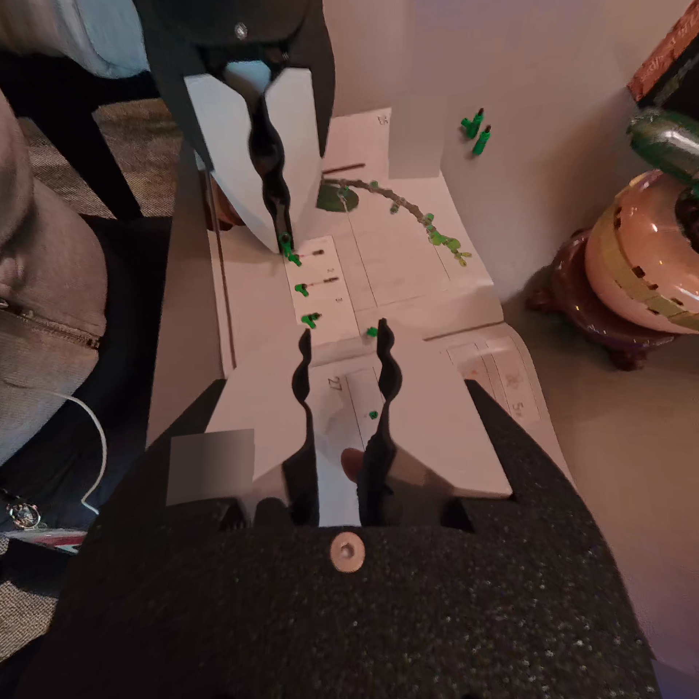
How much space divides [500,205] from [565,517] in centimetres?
21.9

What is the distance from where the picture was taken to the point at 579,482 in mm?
161

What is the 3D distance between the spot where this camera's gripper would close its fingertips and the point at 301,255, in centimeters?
8.5

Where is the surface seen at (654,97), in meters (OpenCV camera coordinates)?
(0.238, -0.196, 0.228)

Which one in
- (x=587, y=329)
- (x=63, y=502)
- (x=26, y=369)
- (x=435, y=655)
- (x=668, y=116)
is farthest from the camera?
(x=63, y=502)

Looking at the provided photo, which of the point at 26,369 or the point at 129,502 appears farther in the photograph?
the point at 26,369

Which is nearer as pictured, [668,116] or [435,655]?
[435,655]

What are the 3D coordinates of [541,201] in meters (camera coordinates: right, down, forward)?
(0.141, -0.108, 0.215)

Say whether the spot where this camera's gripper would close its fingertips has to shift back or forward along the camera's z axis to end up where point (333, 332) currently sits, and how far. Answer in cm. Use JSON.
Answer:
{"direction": "forward", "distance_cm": 4.1}

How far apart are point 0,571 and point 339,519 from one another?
0.479 meters

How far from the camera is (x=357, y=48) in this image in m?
0.260

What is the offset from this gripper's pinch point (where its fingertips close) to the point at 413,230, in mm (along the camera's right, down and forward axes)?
(47, -74, 64)

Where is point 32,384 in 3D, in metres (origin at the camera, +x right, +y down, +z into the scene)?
(-0.214, 0.024, 0.198)

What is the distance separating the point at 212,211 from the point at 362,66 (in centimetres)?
18.7

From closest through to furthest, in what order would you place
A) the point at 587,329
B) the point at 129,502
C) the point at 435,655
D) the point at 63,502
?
the point at 435,655 → the point at 129,502 → the point at 587,329 → the point at 63,502

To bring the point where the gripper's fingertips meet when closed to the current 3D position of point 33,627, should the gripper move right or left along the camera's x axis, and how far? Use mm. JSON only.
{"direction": "left", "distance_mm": 770}

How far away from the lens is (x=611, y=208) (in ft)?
0.472

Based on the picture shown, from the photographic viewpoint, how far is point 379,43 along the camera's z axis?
0.262 m

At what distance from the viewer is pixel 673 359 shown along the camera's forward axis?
7.13 inches

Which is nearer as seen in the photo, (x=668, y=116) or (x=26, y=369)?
(x=668, y=116)

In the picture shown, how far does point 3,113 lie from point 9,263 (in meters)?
0.086

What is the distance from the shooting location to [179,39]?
14.0 centimetres

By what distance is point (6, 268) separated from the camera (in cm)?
17.9

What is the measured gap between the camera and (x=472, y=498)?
61mm

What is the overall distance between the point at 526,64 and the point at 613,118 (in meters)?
0.088

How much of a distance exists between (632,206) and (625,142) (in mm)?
167

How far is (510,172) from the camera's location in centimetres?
22.2
